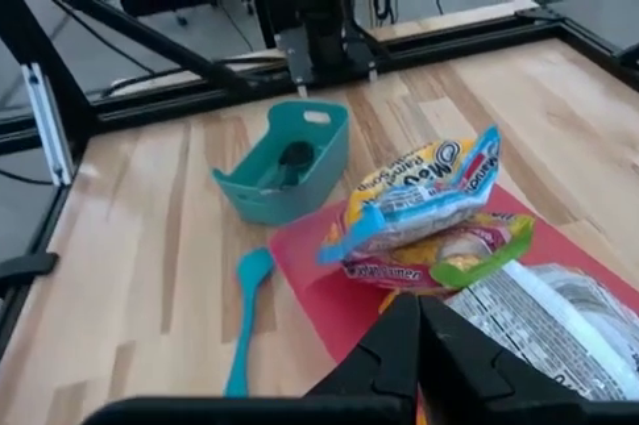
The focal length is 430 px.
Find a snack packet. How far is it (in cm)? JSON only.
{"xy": [426, 191], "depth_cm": 28.2}
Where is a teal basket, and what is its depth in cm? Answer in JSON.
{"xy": [306, 120], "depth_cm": 50.6}
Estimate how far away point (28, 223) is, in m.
0.51
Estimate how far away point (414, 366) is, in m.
0.07
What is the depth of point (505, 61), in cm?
64.5
